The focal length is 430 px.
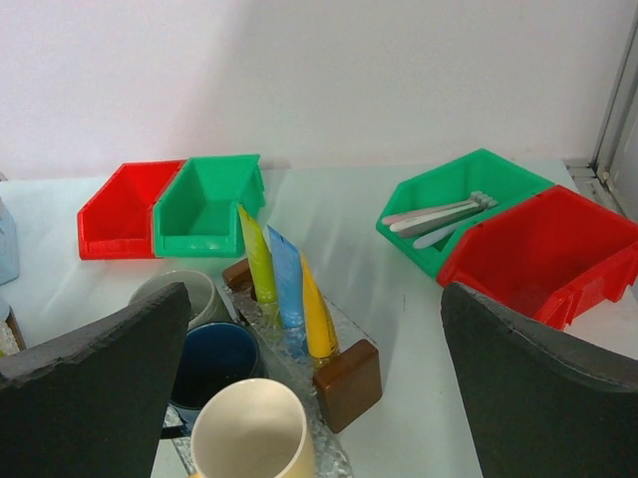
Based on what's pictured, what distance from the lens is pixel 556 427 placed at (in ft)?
0.259

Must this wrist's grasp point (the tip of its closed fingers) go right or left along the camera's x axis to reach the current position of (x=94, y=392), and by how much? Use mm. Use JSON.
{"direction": "left", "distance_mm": 44}

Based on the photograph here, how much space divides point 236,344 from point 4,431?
0.343 meters

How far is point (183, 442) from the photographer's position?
1.269ft

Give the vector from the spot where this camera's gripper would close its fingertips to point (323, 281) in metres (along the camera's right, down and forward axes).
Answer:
(0.007, 0.035, 0.383)

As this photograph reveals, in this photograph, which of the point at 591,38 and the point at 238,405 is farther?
the point at 591,38

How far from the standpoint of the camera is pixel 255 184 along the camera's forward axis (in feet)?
2.083

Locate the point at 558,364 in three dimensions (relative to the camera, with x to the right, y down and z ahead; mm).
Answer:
(44, 23, 79)

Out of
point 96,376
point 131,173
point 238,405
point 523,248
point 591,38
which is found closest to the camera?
point 96,376

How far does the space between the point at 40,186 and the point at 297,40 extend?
58.8 cm

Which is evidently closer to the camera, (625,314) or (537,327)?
(537,327)

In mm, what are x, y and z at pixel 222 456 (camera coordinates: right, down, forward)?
(-71, 161, 313)

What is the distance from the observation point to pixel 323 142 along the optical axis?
2.457 ft

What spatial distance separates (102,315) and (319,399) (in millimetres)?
337

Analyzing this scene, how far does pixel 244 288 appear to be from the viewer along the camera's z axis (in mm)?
449

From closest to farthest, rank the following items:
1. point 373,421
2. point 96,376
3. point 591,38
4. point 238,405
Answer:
point 96,376, point 238,405, point 373,421, point 591,38

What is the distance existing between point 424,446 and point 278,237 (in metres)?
0.219

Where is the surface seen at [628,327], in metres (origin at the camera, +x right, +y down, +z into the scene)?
(0.308, 0.088, 0.426)

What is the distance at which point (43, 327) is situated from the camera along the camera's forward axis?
539 mm

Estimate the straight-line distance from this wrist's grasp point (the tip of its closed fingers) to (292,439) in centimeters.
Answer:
23.7

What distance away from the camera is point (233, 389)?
312 millimetres

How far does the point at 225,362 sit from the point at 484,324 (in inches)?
13.50

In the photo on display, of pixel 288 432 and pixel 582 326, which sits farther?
pixel 582 326

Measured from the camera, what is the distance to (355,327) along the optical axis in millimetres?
386

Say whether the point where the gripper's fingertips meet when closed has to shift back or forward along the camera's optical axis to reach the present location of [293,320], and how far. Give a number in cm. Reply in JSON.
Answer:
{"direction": "forward", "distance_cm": 24.8}

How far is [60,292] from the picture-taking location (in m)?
0.586

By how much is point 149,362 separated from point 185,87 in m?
0.703
